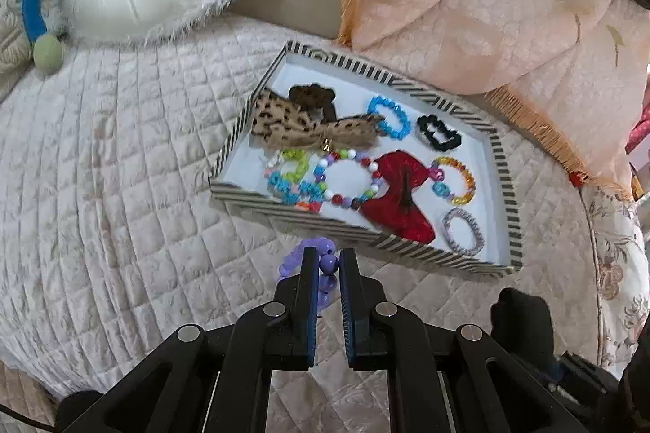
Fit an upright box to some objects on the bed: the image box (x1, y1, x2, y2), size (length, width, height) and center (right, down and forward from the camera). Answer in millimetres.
- striped white box: [209, 41, 522, 275]; [355, 245, 36]; [79, -75, 293] mm

